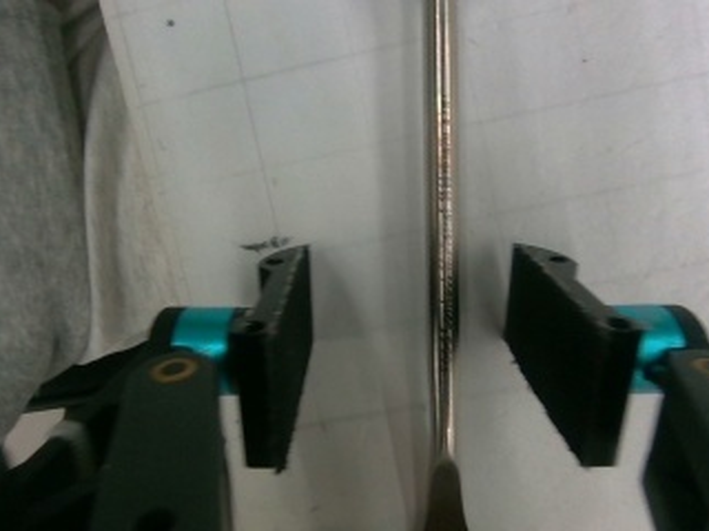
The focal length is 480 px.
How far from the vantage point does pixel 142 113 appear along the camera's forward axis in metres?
0.107

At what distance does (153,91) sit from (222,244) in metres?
0.037

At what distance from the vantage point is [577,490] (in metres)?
0.112

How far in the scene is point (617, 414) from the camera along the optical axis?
0.212 ft

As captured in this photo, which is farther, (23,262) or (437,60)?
(23,262)

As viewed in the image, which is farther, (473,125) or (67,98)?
(67,98)

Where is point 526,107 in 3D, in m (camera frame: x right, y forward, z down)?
(0.037, 0.103, -0.034)

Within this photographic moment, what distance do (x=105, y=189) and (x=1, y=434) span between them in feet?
0.471

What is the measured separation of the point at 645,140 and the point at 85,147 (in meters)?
0.176

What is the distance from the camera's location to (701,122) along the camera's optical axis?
0.331 feet

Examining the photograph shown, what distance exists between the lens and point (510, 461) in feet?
0.366

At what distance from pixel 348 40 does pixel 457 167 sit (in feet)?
0.117

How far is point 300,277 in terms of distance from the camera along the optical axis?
86 mm

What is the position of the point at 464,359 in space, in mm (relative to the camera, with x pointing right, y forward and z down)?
(25, 110, 21)

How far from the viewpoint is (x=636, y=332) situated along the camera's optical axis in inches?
2.41

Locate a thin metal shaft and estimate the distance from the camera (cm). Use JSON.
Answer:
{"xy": [439, 167], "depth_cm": 10.5}

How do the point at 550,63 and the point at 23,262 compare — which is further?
the point at 23,262

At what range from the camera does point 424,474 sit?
0.113 meters
